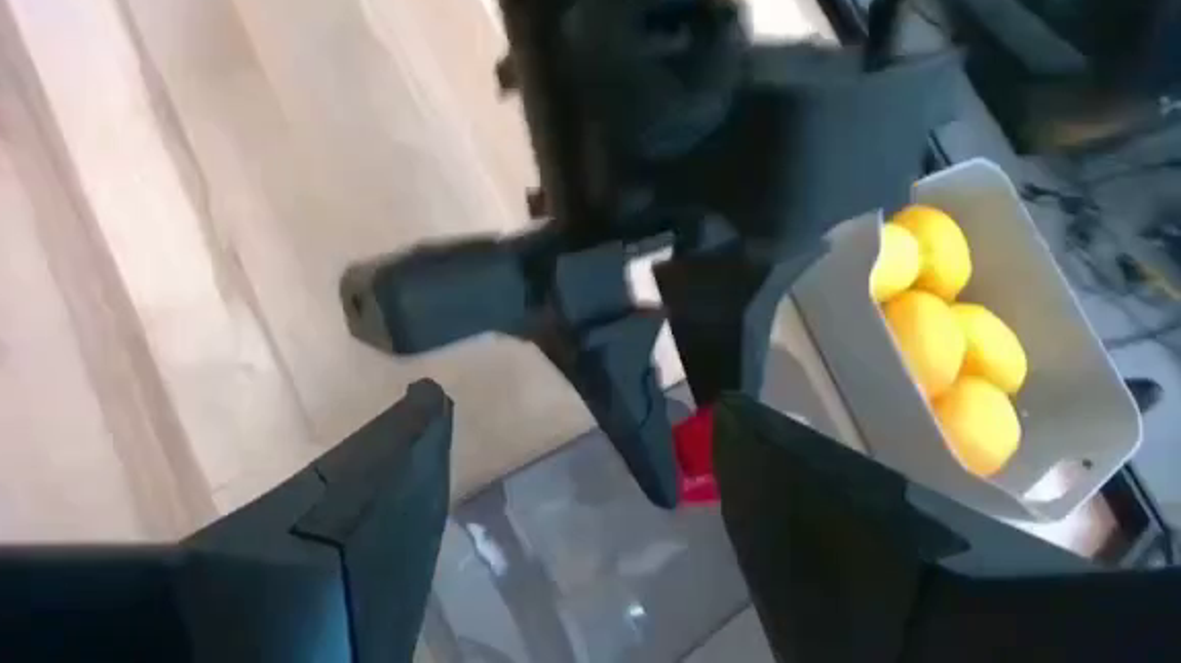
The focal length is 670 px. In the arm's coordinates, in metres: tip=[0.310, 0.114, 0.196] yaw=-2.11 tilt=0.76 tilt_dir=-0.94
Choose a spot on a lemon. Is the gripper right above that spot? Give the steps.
Lemon: at (978, 419)
Where the gripper would land: (386, 480)
Gap right in the image ≈ 0.329 m
Gap up in the image ≈ 0.040 m
Image right, in the arm's axes = (cos(yaw), sin(yaw)) = (cos(-2.11), sin(-2.11)) = (-0.513, -0.858)
Image up, in the arm's axes = (-sin(yaw), cos(yaw)) = (0.858, -0.513)
Move = gap right · image right + gap up · image up = 0.329 · (-0.513, -0.858) + 0.040 · (0.858, -0.513) = (-0.134, -0.303) m
New position = tip + move = (0.310, 0.114) + (-0.134, -0.303) = (0.176, -0.189) m
Length of the move = √((-0.134)² + (-0.303)²) = 0.331 m
Lined up (within 0.02 m)? 0.331 ≥ 0.02, so no
